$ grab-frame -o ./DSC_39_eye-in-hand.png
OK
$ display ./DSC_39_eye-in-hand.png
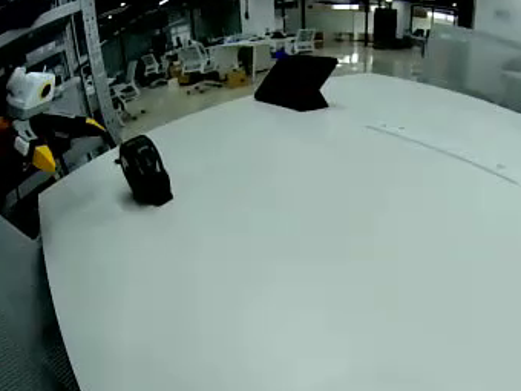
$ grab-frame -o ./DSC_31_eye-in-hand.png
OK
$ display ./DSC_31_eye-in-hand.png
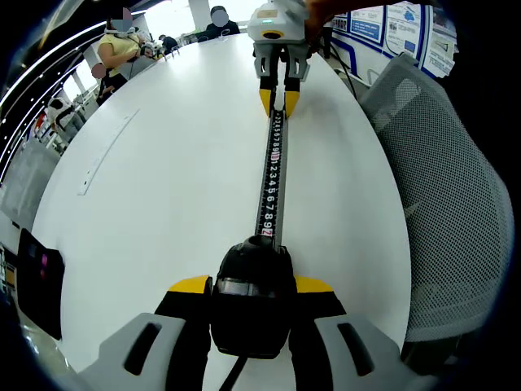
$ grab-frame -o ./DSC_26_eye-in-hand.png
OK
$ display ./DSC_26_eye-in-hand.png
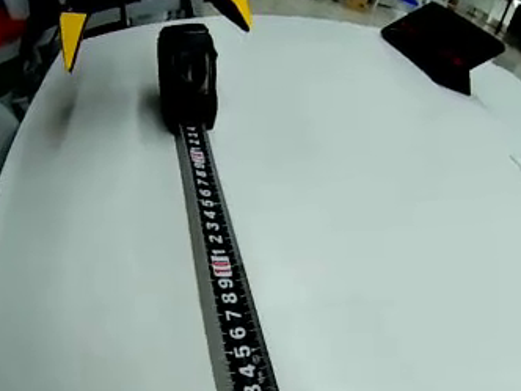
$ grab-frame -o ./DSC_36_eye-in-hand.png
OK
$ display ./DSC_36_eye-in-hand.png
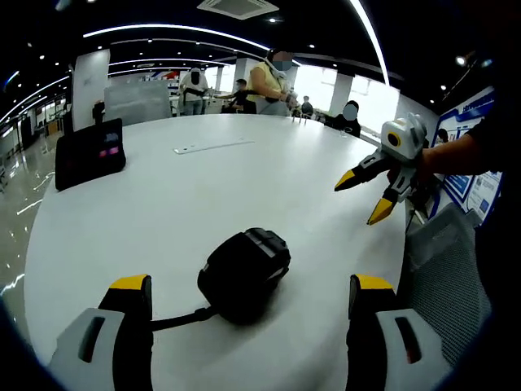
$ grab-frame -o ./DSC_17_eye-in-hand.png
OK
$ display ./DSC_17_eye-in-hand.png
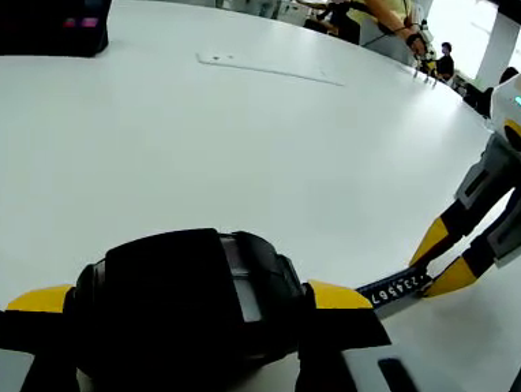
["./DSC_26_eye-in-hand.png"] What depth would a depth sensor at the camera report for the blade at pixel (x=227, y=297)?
166mm

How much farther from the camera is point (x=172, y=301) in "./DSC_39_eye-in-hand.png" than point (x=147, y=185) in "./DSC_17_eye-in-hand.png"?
64mm

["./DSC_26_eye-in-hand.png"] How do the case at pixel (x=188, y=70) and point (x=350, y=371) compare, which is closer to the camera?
point (x=350, y=371)

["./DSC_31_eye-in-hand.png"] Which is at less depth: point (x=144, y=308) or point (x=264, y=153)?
point (x=144, y=308)

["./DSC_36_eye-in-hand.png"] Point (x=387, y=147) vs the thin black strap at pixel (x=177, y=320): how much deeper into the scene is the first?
99mm

